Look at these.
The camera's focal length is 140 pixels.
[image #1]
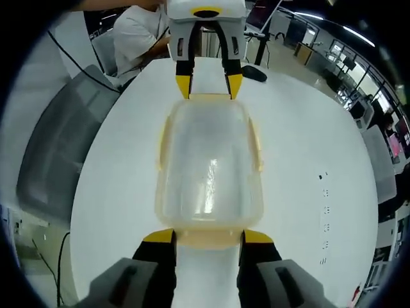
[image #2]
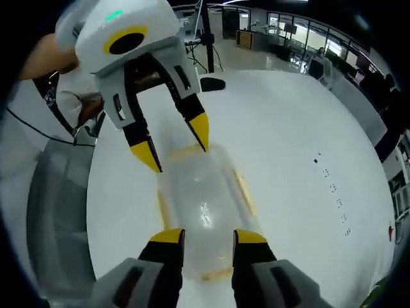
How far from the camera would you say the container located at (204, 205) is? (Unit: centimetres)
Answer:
23.0 cm
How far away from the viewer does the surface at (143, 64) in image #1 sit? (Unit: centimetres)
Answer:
55.9 cm
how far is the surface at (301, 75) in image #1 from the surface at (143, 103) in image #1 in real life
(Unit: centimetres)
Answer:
313.3 cm
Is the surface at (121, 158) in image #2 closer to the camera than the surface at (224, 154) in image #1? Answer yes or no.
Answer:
no
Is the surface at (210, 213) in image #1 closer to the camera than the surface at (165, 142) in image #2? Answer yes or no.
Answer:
yes
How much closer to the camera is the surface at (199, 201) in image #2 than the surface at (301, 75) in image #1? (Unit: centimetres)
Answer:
160.8 cm
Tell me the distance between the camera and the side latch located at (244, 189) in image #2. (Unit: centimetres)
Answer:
23.8 cm
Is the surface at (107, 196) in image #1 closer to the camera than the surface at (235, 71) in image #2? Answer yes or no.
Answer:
yes
